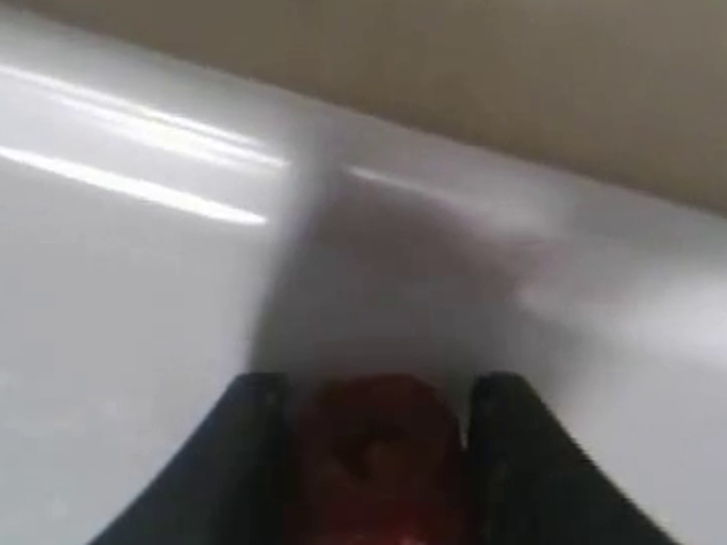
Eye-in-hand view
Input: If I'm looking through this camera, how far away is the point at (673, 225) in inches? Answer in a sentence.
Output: The depth is 4.5 in.
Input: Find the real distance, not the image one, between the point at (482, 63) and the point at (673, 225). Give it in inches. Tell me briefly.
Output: About 1.1 in, straight-line.
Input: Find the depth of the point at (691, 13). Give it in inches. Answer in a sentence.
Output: It's about 4.5 in away.
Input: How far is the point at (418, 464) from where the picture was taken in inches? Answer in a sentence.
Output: The point at (418, 464) sits about 4.0 in away.
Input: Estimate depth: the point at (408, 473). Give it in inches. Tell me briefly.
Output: Estimated at 4.0 in.
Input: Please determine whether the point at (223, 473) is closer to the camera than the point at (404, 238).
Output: Yes.
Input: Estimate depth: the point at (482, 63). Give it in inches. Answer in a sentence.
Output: Its depth is about 4.5 in.
